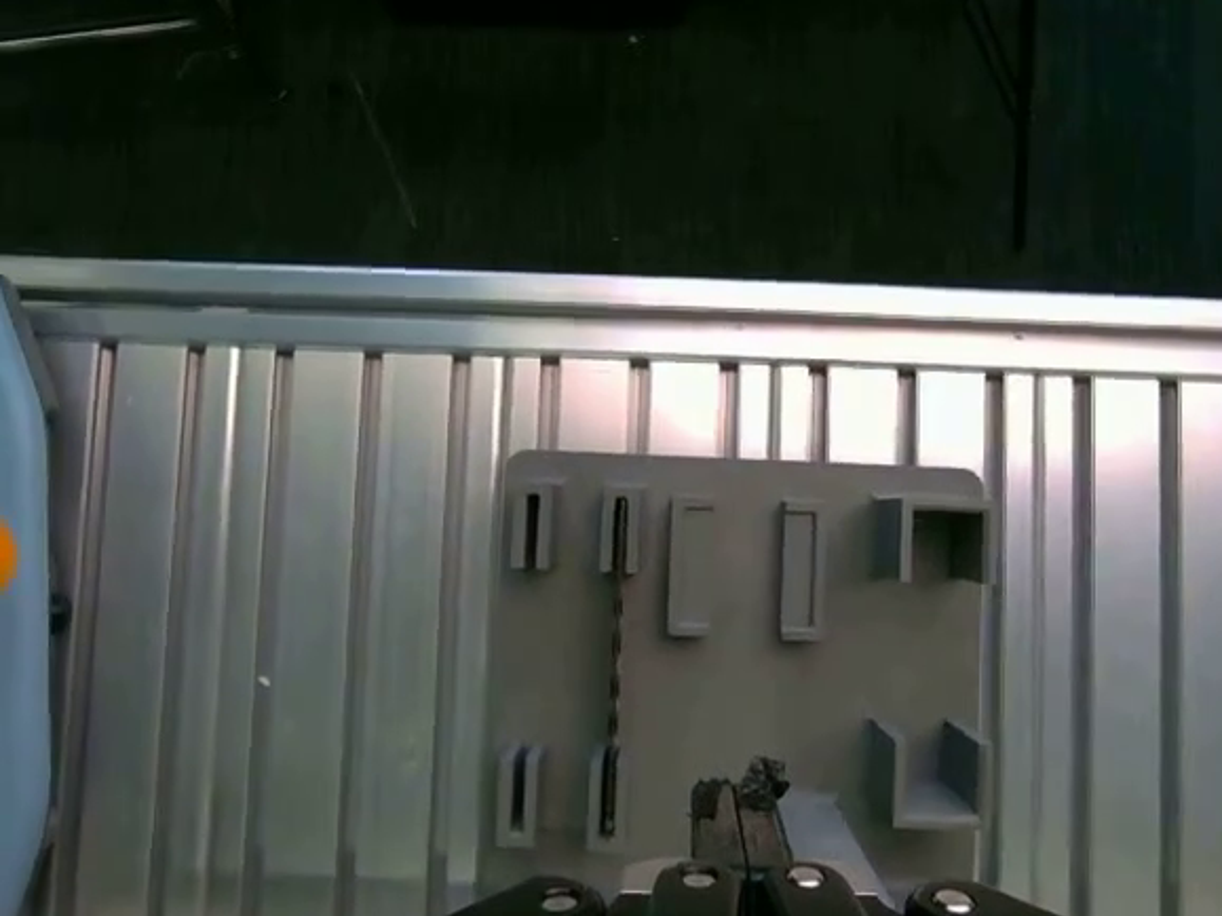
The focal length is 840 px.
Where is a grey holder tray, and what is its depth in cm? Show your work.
Pixel: (798, 621)
Endpoints: (490, 669), (977, 690)
Apparent size = sqrt((977 - 490)^2 + (690 - 669)^2) = 487 px
Actual size: about 20.9 cm
Distance = focal length * actual size / apparent size = 840 * 20.9 / 487 = 36.0 cm
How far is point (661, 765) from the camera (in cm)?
35.5
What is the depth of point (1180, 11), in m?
1.243
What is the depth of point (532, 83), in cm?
120.2
